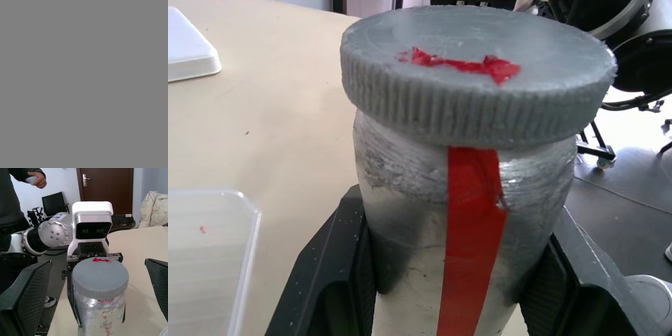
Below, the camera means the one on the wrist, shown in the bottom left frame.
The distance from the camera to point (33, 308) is 0.069 metres.
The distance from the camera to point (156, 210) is 0.962 metres.
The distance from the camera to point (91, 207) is 0.153 metres.
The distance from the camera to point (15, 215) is 0.911 metres.
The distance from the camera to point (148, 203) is 1.008 metres.
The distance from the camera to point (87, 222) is 0.151 metres.
